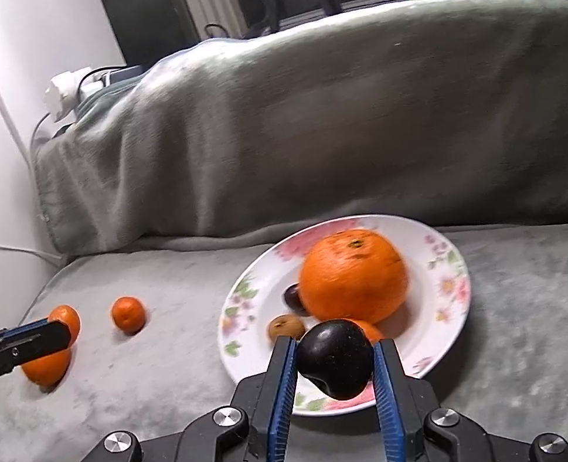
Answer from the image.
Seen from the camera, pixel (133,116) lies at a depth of 353 millimeters.
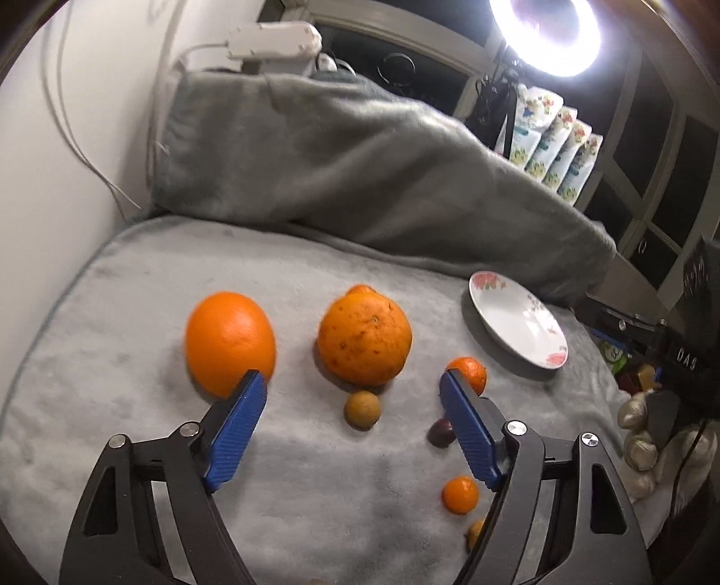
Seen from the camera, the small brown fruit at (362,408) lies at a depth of 178 millimeters.
